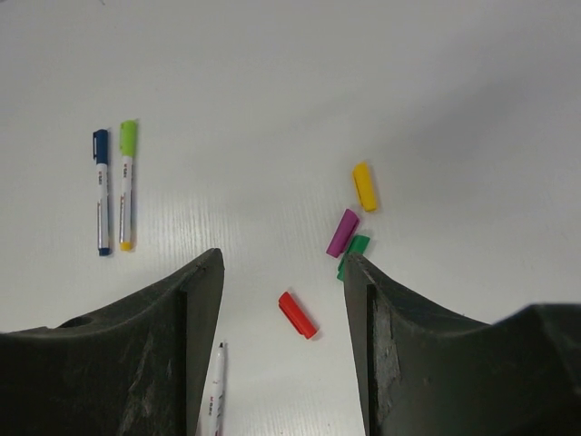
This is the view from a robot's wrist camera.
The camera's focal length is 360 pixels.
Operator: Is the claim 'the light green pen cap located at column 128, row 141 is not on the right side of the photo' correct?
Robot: yes
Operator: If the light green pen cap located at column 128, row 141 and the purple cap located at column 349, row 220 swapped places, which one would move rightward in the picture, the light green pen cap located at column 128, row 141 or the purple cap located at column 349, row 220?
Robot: the light green pen cap
